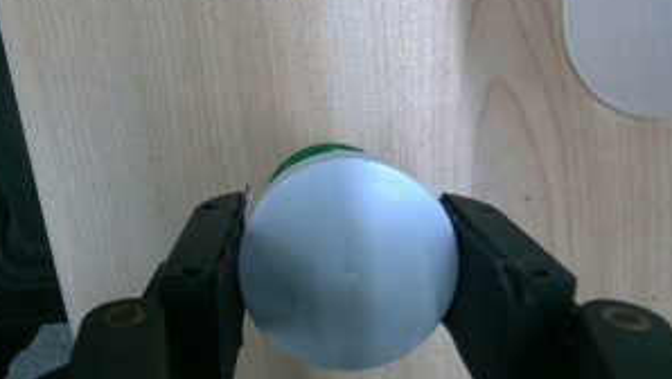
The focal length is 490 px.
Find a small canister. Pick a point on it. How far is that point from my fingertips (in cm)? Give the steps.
Where the fingertips would meet: at (337, 229), depth ≈ 11.2 cm
Small canister: at (346, 274), depth ≈ 8.5 cm
Ahead = object depth - fingertip depth = 8.5 - 11.2 = -2.7 cm
Right of the fingertips ≈ -0.1 cm
Down from the fingertips ≈ 0.6 cm
Distance = sqrt(ahead^2 + right^2 + down^2) = sqrt((-2.7)^2 + (-0.1)^2 + 0.6^2) = 2.8 cm
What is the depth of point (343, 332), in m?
0.087
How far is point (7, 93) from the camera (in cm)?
20.7
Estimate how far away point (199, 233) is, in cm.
8.6
